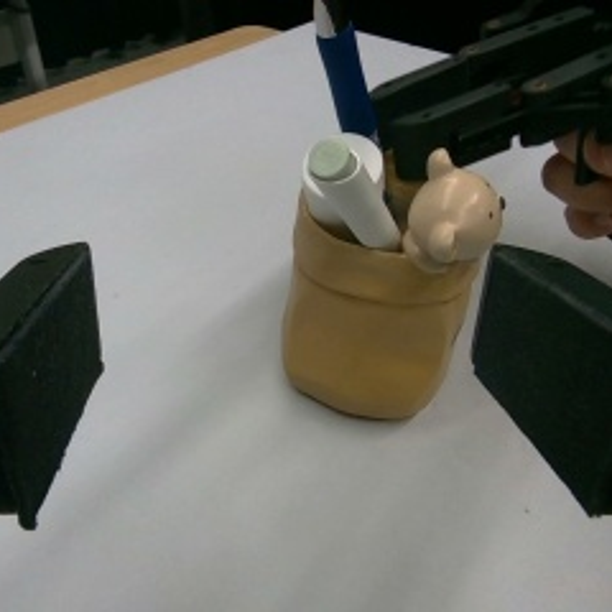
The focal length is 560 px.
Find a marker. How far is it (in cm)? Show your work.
Position in the image: (340, 172)
Edges: (334, 210), (375, 185)
Apparent size = √((375 - 334)² + (210 - 185)²) = 48 px
Real size ≈ 1.2 cm
Depth = focal length × real size / apparent size = 560 × 1.2 / 48 = 14.0 cm
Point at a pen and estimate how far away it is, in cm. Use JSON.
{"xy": [335, 31], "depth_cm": 16.1}
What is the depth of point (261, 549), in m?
0.184
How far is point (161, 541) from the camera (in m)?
0.186
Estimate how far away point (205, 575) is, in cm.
17.8
